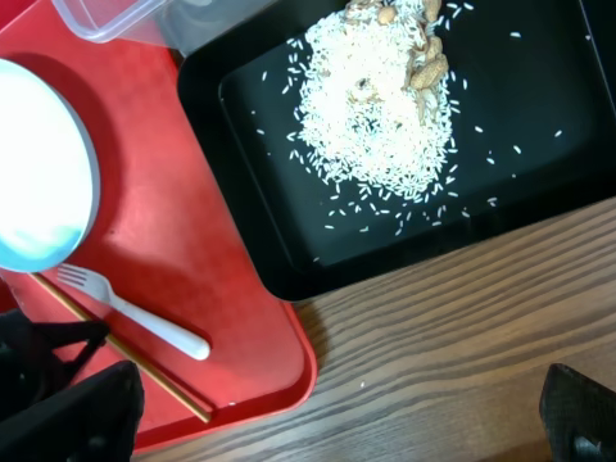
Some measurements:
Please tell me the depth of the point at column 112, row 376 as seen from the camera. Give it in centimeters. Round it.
9 centimeters from the camera.
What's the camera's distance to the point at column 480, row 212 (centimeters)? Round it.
Looks like 28 centimeters.
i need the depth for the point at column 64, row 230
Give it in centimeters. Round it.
Looks like 39 centimeters.
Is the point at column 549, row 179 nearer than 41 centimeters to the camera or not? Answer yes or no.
Yes
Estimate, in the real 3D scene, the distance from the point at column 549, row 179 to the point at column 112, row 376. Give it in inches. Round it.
Just about 11 inches.
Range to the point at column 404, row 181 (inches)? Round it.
The depth is 12 inches.
